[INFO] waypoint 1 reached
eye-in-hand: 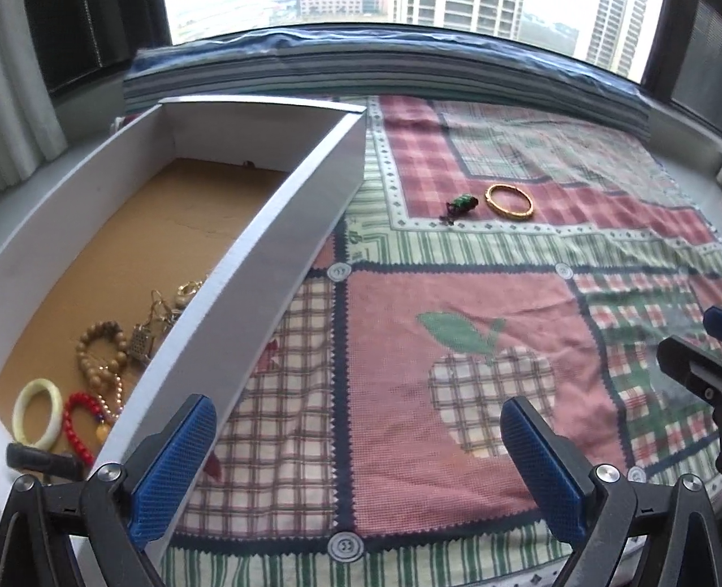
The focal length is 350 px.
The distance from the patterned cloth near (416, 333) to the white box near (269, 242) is 5.5 in.
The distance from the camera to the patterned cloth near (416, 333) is 11.3 in.
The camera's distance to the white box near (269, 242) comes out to 9.1 in.
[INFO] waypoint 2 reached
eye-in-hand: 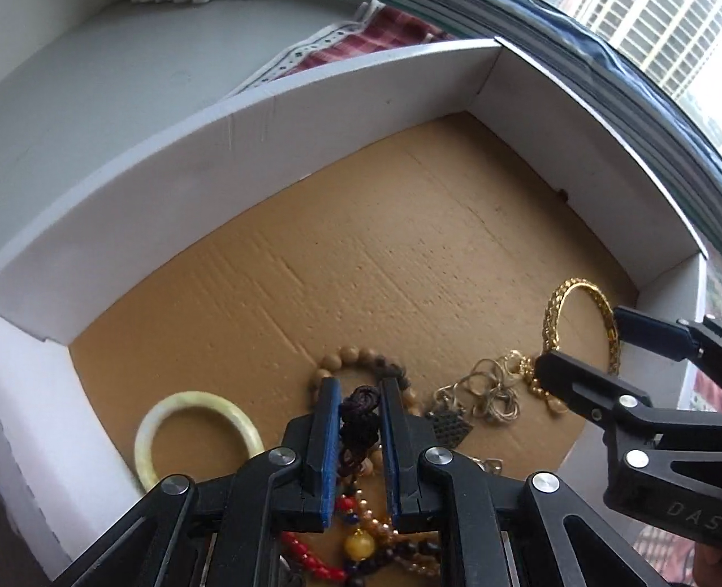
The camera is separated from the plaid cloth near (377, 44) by 15.1 in.
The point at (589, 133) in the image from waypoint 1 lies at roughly 21.5 in from the camera.
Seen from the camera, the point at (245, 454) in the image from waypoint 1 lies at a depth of 8.6 in.
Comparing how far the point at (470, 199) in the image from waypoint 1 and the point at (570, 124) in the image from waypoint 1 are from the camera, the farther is the point at (570, 124) in the image from waypoint 1.
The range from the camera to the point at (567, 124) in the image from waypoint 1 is 21.7 in.
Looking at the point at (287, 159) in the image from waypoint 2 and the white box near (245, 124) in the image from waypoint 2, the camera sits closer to the white box near (245, 124) in the image from waypoint 2.
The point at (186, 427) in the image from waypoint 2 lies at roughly 6.7 in from the camera.
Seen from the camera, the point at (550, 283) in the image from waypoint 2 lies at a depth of 10.5 in.
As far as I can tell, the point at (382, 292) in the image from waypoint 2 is 9.0 in from the camera.
